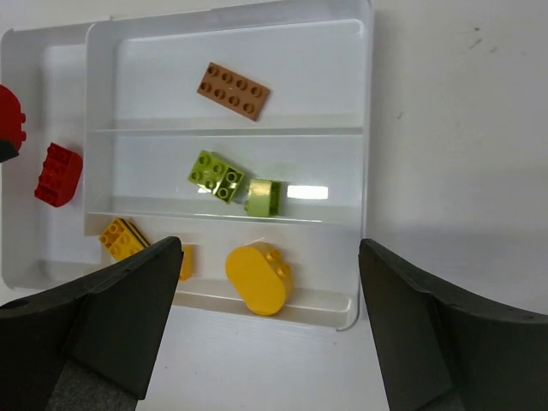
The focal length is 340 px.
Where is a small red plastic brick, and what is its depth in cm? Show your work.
Position in the image: (62, 171)
Endpoints: (50, 204), (67, 150)
Span in the image = √((67 - 50)² + (204 - 150)²) = 57 px
Physical span ≈ 6.1 cm
Distance = focal length · physical span / span in the image = 340 · 6.1 / 57 = 36.4 cm
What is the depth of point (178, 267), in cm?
15.0
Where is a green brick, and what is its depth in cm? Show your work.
Position in the image: (216, 175)
Endpoints: (194, 163), (237, 189)
Span in the image = √((237 - 194)² + (189 - 163)²) = 50 px
Physical span ≈ 4.6 cm
Distance = focal length · physical span / span in the image = 340 · 4.6 / 50 = 31.3 cm
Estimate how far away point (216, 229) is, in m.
0.327
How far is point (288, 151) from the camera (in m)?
0.308
